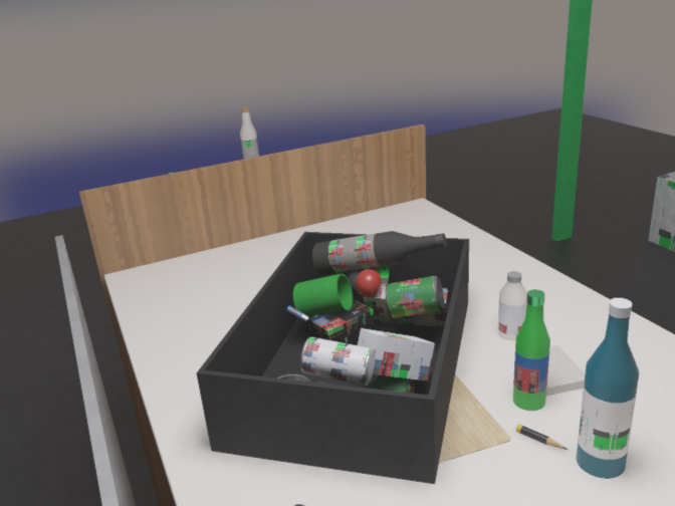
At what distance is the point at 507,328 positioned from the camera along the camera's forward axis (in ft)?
4.657

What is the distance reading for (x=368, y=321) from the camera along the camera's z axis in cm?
144.6

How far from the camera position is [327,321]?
1.409 meters

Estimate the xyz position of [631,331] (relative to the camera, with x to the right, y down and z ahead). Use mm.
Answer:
(635, 171, 1429)

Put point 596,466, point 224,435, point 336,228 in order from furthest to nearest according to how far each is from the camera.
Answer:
point 336,228 > point 224,435 > point 596,466

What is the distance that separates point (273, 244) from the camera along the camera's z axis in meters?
1.985

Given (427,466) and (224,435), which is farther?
(224,435)

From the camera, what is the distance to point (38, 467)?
2523 millimetres

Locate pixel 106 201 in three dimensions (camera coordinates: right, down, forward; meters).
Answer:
(-0.635, -0.142, 1.803)

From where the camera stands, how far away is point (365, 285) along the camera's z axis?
141.0 cm

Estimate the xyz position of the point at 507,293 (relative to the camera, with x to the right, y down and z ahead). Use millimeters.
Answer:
(359, 86, 1392)

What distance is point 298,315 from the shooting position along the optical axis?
4.648 ft

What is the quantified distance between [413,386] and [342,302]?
28.4 cm

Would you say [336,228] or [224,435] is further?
[336,228]

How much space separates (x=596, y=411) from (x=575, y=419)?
18.6 cm

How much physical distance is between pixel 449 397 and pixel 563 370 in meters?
0.239

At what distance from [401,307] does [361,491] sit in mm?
414

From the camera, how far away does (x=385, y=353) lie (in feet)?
3.958

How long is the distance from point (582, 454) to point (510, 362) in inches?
12.09

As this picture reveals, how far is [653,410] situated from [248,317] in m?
0.767

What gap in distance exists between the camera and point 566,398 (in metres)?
1.243

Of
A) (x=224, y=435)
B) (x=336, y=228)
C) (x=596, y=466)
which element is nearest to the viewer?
(x=596, y=466)
